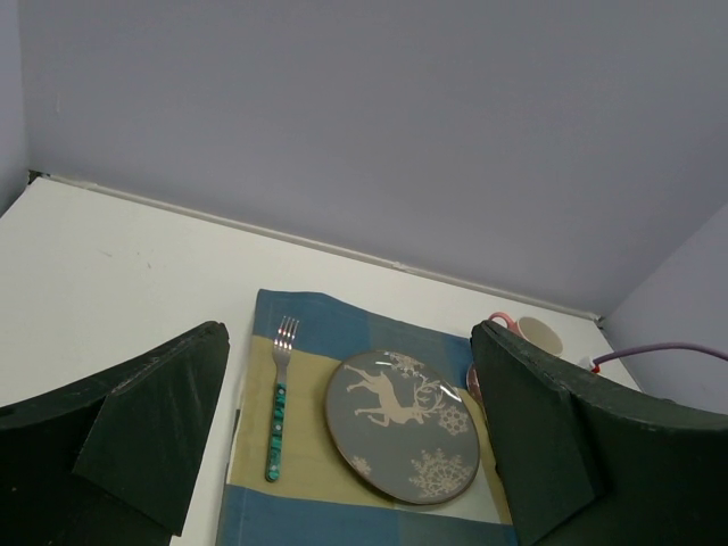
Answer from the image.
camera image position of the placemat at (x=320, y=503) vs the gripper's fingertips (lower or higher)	lower
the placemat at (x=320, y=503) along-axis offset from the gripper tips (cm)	2
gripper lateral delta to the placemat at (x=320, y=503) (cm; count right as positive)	-4
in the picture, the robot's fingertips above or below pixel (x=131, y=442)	above
